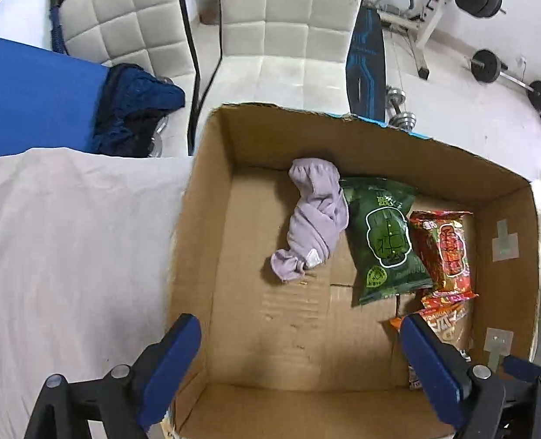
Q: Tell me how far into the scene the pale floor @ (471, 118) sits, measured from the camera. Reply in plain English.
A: Approximately 119.0 cm.
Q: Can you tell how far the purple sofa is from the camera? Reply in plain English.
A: The camera can't see the purple sofa from here.
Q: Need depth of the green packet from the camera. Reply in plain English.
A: Estimated at 24.1 cm.
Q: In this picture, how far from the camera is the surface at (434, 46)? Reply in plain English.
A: It's roughly 135.9 cm from the lens.
